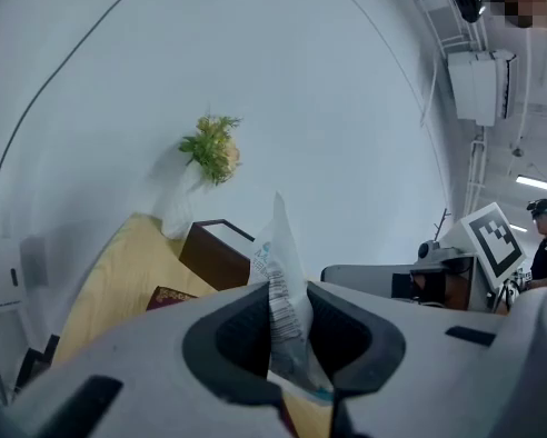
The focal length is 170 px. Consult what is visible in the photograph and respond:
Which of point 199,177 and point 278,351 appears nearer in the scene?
point 278,351

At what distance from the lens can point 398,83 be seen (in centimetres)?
71.3

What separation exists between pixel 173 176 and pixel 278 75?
47.0 cm

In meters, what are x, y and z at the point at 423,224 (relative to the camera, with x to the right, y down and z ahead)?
(1.673, 0.098, 1.484)

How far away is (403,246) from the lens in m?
1.337

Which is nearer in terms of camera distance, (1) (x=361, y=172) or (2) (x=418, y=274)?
(2) (x=418, y=274)

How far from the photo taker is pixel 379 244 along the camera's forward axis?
107.1 centimetres

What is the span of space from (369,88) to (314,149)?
1.707 ft

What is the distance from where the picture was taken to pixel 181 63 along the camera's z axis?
0.325 m

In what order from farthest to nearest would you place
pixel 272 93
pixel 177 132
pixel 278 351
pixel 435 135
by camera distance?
pixel 435 135, pixel 272 93, pixel 177 132, pixel 278 351

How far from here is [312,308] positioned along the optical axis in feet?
0.303

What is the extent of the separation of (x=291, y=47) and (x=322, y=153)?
1.426 feet

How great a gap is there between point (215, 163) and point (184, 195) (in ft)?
0.335

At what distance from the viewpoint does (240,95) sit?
1.407 ft

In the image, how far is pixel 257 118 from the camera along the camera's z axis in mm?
477

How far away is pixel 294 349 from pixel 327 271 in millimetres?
72

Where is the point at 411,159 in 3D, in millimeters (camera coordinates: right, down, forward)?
(1062, -440, 992)

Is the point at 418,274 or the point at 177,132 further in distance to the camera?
the point at 177,132

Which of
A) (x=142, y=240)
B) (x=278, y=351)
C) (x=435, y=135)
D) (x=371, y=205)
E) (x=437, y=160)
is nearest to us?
(x=278, y=351)

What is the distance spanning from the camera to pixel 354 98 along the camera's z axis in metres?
0.607

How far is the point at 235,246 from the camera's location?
0.441 metres

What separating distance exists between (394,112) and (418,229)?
52.78 inches

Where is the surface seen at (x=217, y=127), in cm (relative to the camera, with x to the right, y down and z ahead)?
(-12.0, -18.7, 31.1)
